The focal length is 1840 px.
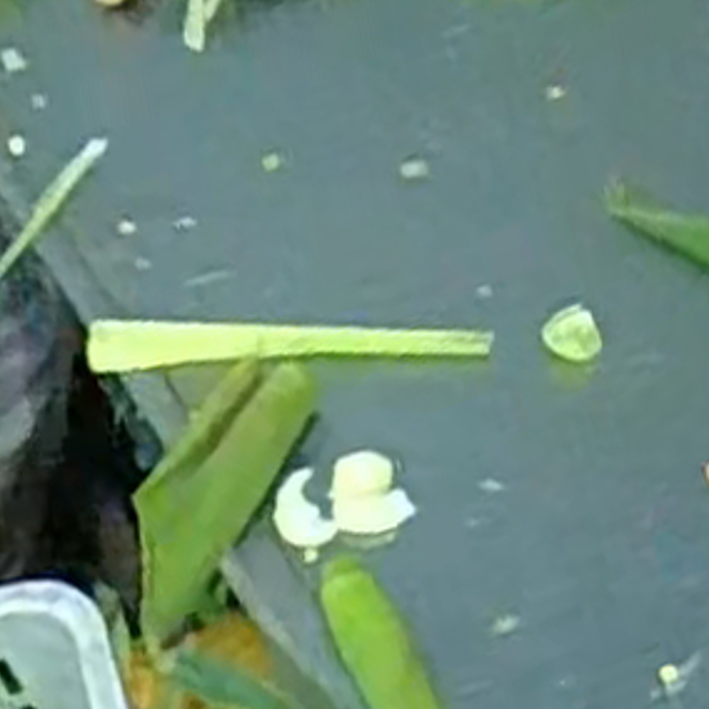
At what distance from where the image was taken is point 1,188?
44.61 inches

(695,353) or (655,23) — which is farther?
(655,23)

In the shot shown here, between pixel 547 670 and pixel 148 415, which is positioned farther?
pixel 148 415

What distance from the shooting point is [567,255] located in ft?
2.867

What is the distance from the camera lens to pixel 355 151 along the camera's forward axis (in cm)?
96.8

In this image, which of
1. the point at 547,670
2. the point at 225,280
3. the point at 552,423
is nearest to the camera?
the point at 547,670

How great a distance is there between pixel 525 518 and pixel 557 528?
1.6cm

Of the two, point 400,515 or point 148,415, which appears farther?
point 148,415

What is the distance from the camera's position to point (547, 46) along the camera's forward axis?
39.13 inches

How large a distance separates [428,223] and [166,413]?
162 millimetres

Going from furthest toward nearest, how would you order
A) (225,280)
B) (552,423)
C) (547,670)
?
(225,280) → (552,423) → (547,670)

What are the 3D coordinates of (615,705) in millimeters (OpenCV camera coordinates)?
(99, 134, 693)

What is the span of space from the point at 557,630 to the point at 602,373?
13.8cm

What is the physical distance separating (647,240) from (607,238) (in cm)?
2.1

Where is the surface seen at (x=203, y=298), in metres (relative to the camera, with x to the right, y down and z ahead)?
(-0.077, -0.029, 0.957)

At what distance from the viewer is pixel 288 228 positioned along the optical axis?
94.4cm

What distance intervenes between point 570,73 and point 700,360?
8.76 inches

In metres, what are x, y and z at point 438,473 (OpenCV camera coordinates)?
(0.036, 0.051, 0.787)

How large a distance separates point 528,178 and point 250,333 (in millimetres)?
174

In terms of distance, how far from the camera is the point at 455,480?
783mm

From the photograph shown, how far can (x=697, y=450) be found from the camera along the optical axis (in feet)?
2.542

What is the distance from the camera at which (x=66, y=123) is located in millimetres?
1053

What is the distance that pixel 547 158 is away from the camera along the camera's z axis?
944mm
